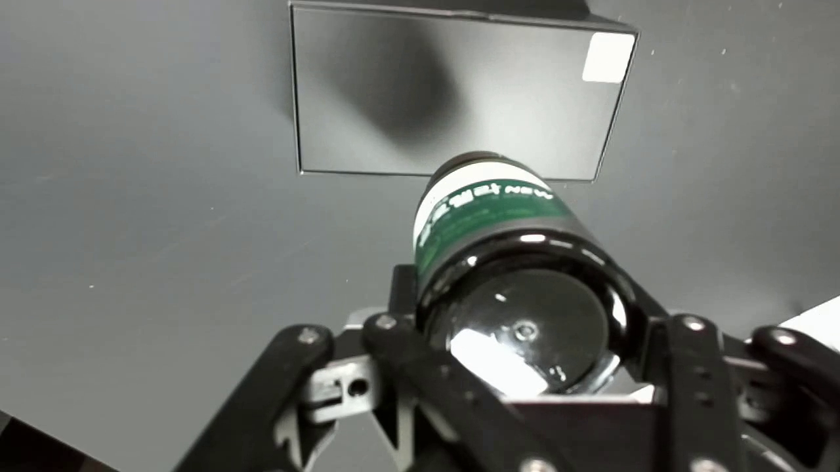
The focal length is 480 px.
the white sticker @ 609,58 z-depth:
283 mm
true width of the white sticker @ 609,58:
27 mm
